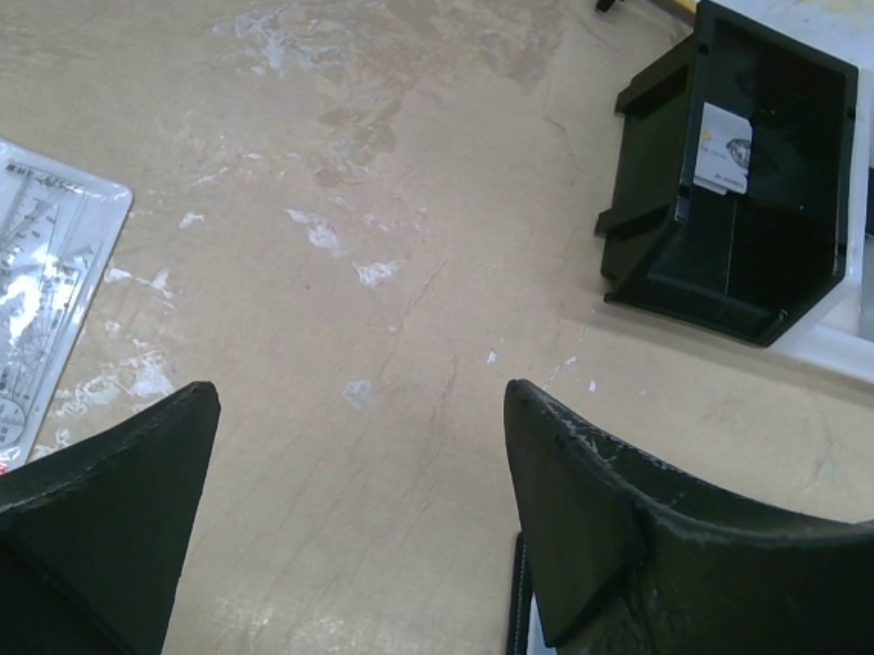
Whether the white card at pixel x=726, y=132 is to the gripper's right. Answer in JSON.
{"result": true}
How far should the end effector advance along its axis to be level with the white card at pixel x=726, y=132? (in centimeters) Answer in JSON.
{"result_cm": 28.6}
